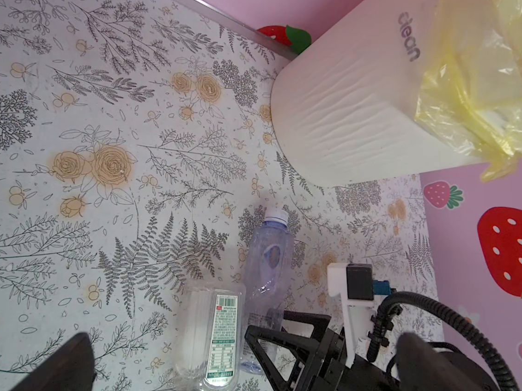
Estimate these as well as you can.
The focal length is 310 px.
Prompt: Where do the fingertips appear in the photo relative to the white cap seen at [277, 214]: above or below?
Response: below

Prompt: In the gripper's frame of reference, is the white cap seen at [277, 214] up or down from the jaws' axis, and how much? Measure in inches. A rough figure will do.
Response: 6 inches down

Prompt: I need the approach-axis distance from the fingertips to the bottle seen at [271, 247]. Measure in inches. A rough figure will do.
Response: 10 inches

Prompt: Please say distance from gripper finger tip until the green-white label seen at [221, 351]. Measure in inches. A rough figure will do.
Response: 10 inches

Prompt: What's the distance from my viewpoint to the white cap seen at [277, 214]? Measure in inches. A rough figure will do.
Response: 17 inches

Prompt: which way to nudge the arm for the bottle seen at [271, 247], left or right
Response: right

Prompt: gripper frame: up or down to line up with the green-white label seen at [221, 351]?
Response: down

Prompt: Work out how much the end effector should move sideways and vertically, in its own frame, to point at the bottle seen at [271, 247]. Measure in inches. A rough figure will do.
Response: 1 inch right and 7 inches down

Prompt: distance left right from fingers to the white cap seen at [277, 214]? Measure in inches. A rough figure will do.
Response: 2 inches right

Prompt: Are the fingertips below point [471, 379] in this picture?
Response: no

